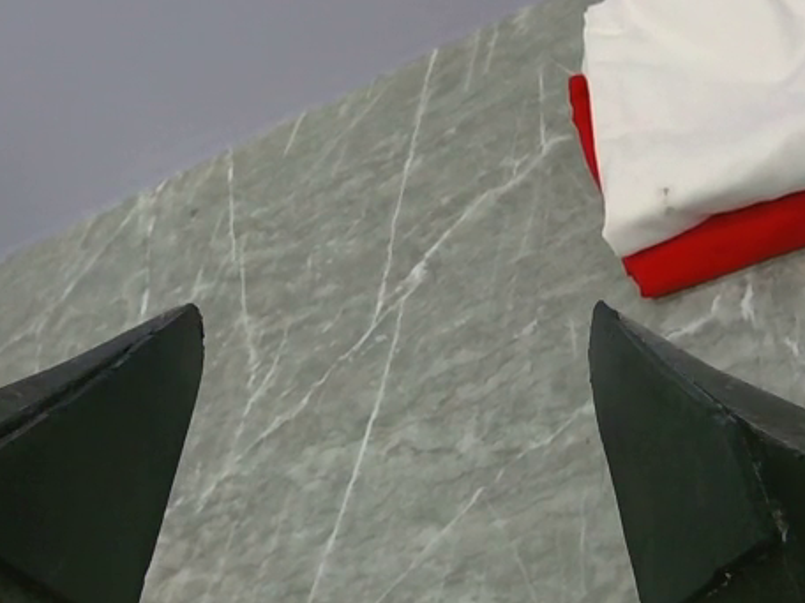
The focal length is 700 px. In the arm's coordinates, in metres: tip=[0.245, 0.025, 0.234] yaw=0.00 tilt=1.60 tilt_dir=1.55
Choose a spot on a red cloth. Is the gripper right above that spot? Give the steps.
Red cloth: at (758, 233)
Spot straight below the gripper: (650, 597)
Offset right in the image ≈ 0.097 m
Offset up in the image ≈ 0.162 m
Image right, in the arm's axes = (cos(yaw), sin(yaw)) = (cos(0.00), sin(0.00)) = (1.000, 0.000)
Image up, in the arm's axes = (-sin(yaw), cos(yaw)) = (0.000, 1.000)
Move = offset right * image right + offset up * image up = 0.097 * (1.000, 0.000) + 0.162 * (0.000, 1.000) = (0.097, 0.162) m
Goal = tip + move = (0.245, 0.025) + (0.097, 0.162) = (0.342, 0.187) m
Length of the move = sqrt(0.097^2 + 0.162^2) = 0.189 m
Lined up (within 0.02 m)? 0.189 >= 0.02, so no
